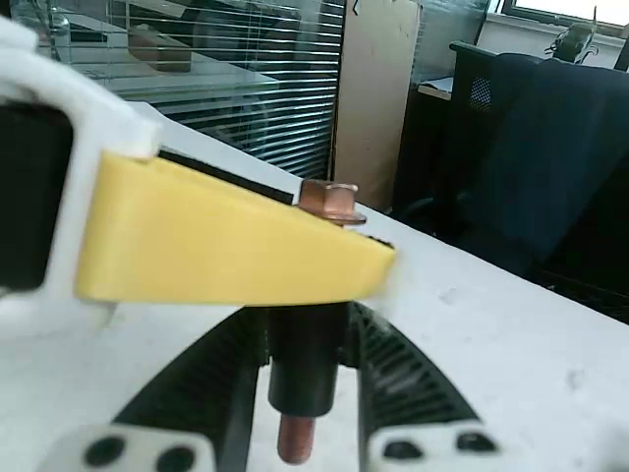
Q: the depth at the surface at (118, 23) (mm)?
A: 838 millimetres.
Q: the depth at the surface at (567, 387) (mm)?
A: 304 millimetres.
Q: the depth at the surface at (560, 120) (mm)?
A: 616 millimetres.
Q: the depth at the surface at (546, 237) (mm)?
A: 658 millimetres.
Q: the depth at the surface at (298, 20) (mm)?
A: 1139 millimetres.
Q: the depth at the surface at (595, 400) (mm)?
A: 298 millimetres.
